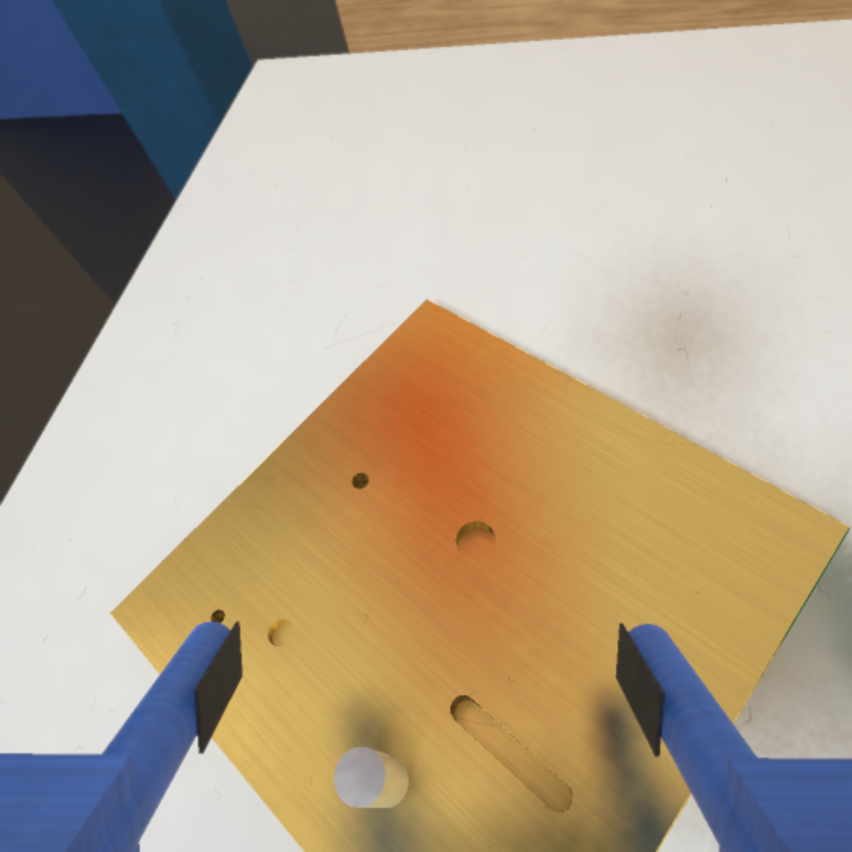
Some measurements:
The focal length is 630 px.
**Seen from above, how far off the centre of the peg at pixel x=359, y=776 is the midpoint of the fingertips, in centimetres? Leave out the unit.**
3.2

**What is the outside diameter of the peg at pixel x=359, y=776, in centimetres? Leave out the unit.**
1.3

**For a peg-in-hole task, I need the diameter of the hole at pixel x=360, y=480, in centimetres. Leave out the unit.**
0.6

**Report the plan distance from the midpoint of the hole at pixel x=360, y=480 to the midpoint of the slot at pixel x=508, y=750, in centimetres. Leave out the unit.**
9.9

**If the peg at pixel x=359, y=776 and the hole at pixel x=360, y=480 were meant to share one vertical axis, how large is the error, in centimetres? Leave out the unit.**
9.5

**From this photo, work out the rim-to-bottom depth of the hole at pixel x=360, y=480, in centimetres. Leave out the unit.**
0.9

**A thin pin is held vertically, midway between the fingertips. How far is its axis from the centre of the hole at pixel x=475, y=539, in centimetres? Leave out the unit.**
4.6

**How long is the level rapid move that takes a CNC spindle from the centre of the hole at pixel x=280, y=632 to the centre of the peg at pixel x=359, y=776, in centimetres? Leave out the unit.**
5.5

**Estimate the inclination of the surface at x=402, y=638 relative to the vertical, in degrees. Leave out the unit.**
90

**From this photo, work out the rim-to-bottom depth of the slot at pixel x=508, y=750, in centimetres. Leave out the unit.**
1.0

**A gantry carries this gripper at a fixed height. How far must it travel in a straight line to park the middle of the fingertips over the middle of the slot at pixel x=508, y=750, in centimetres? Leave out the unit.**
2.1

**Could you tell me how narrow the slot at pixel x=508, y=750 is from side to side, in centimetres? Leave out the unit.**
0.8

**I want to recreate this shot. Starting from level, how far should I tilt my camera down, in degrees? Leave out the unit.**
57

